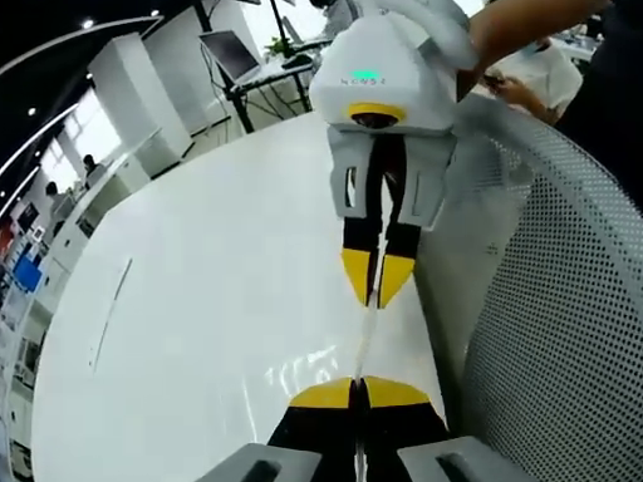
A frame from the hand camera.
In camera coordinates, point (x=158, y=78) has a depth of 315.0 cm.
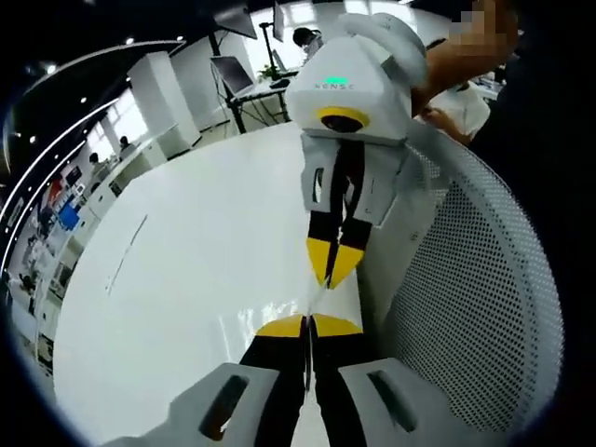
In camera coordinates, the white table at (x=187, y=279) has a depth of 28.7 cm.
